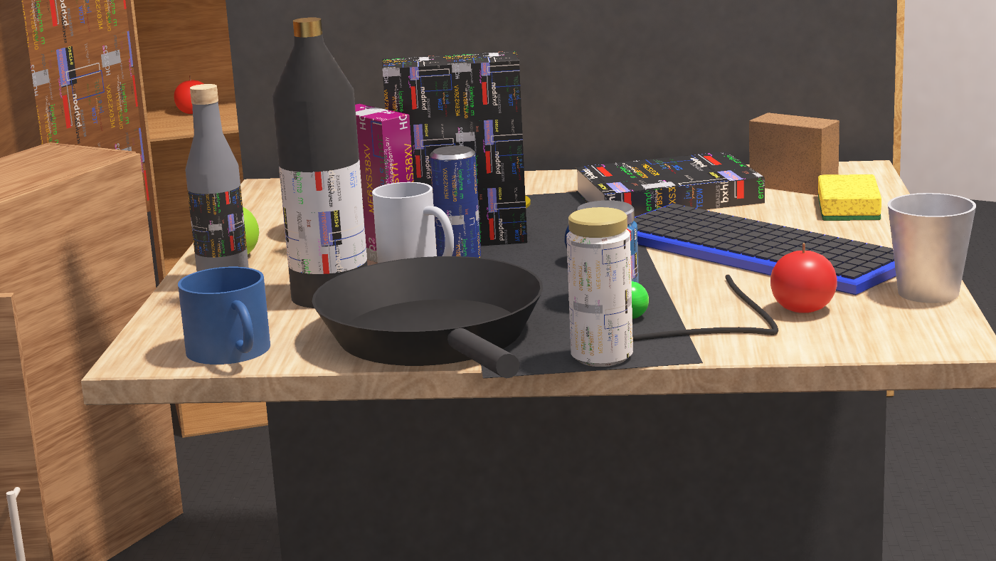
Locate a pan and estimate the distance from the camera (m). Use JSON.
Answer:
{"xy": [431, 307], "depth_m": 1.809}

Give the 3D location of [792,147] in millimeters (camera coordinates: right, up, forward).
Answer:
(383, 173, 2167)

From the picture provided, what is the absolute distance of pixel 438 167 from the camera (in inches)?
75.49

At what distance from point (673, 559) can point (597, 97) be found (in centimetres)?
73.7

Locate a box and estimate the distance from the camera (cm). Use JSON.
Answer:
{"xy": [793, 151], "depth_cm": 216.8}

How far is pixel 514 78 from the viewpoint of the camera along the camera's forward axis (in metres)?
1.963

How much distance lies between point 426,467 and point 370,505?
0.367 feet

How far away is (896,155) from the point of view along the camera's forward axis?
10.372 ft

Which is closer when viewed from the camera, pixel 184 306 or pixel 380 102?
pixel 184 306

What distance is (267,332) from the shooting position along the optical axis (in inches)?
67.67

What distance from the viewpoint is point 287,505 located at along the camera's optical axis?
8.522 ft

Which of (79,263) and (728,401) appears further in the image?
(79,263)

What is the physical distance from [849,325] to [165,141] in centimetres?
201.3

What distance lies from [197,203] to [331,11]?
0.554 meters

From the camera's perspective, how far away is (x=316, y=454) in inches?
101.02

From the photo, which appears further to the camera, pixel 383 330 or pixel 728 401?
pixel 728 401

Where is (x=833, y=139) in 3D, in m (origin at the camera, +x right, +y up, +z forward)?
(0.436, 0.183, 2.166)

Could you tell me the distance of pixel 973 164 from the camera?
4.571m

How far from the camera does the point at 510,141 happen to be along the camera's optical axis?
1986 millimetres
